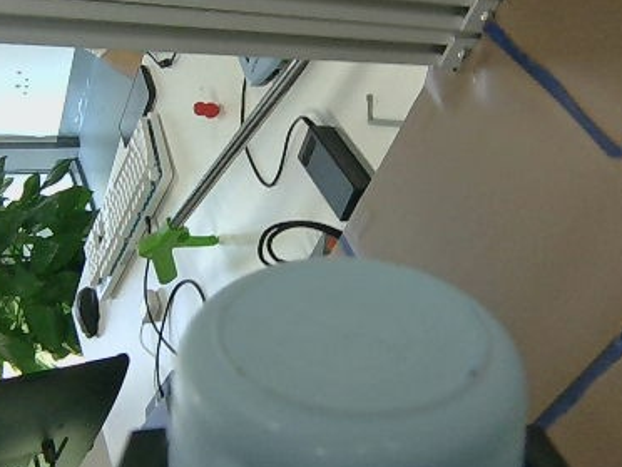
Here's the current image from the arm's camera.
How much further from the camera does pixel (136,176) appear to be than pixel (482,412)? Answer in inches. Tell me briefly.
Pixel (136,176) is farther from the camera than pixel (482,412) by 45.2 in.
Can you tell how far pixel (119,240) is from the camera? Answer in inches. Tell me briefly.
Pixel (119,240) appears at a camera distance of 53.2 in.
What's the distance to pixel (453,427) from the camera position? Answer in inches. Tell me briefly.
The range from the camera to pixel (453,427) is 4.3 in.
farther from camera: pixel (507,436) or pixel (617,29)? Tell me briefly.
Between pixel (617,29) and pixel (507,436), the one that lies farther from the camera is pixel (617,29).
From the camera's point of view, is pixel (91,338) more than 90 in away? Reply YES or NO.
NO.
How far would I have to move to get from pixel (617,29) to pixel (453,427) in a straight line? Answer in inches. Tell me briefly.
Measured in 3D, the distance from pixel (617,29) to pixel (453,427) is 16.0 in.
How far is it from pixel (119,240) over to pixel (136,176)? Answer in inches. Tell me briefly.
As the crow flies, pixel (119,240) to pixel (136,176) is 5.8 in.
